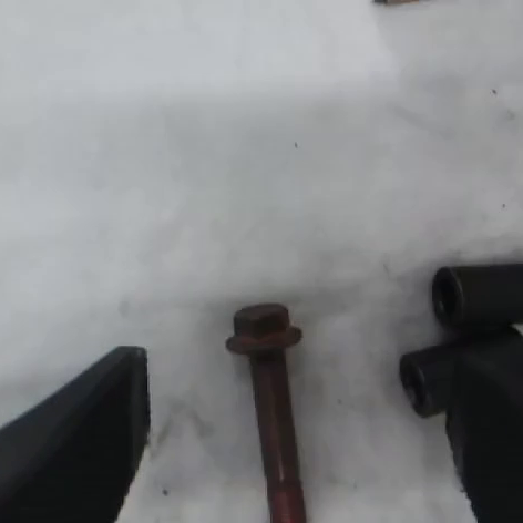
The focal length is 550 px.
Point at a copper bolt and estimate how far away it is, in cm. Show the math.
Pixel: (272, 426)
Edge pixels: (263, 305), (269, 506)
Size in the image = √((269 - 263)² + (506 - 305)²) = 201 px
Real size ≈ 5.4 cm
Distance from the camera = focal length × real size / size in the image = 550 × 5.4 / 201 = 14.8 cm
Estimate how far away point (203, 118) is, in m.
0.16
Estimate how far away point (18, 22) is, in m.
0.15
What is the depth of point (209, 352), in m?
0.16
